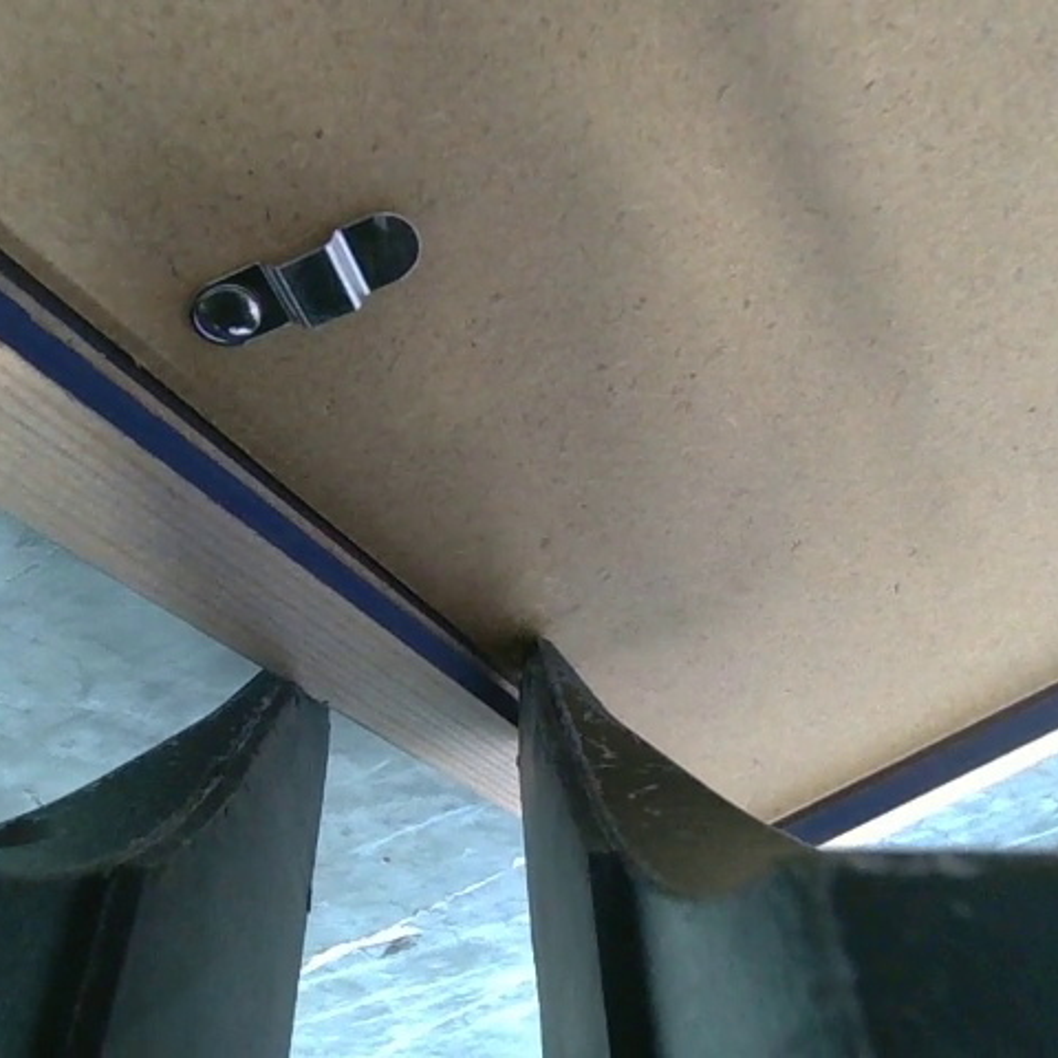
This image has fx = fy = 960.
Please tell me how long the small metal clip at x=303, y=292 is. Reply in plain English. Somewhere around 2.6 centimeters.
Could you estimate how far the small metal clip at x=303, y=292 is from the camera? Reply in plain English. It's roughly 10.5 centimeters from the lens.
